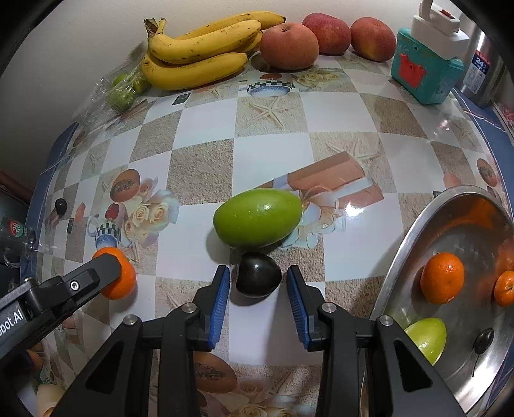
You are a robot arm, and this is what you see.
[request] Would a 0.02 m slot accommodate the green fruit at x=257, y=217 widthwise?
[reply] No.
